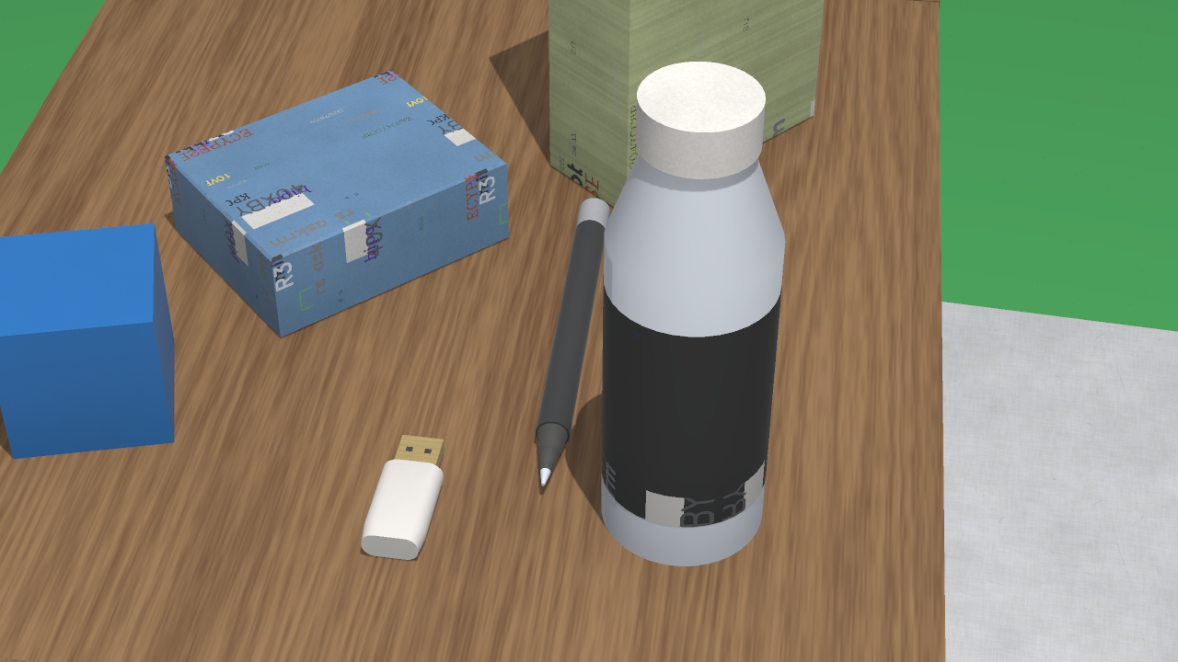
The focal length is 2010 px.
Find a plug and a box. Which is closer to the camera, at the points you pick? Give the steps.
Plug: at (404, 499), depth: about 54.3 cm
Box: at (338, 199), depth: about 61.1 cm
Depths: 54.3 < 61.1
Closer: plug
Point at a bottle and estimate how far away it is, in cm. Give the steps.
Location: (690, 321)
Opposite edges: (603, 312), (779, 315)
Span in the image = sqrt((779 - 603)^2 + (315 - 312)^2) = 176 px
Physical span: about 4.3 cm
Distance = focal length * physical span / span in the image = 2010 * 4.3 / 176 = 49.1 cm
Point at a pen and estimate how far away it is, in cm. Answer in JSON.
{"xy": [571, 335], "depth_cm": 59.5}
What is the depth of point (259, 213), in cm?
60.5
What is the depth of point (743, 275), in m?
0.48
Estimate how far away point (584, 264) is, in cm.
62.1
